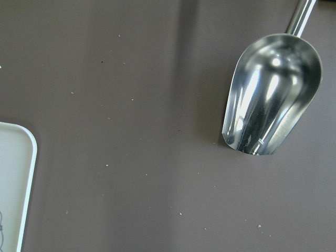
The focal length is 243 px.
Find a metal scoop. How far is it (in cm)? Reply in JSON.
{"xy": [270, 94], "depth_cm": 29.5}
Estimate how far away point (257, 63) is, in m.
0.293
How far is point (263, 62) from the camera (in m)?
0.294
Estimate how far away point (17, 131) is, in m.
0.337
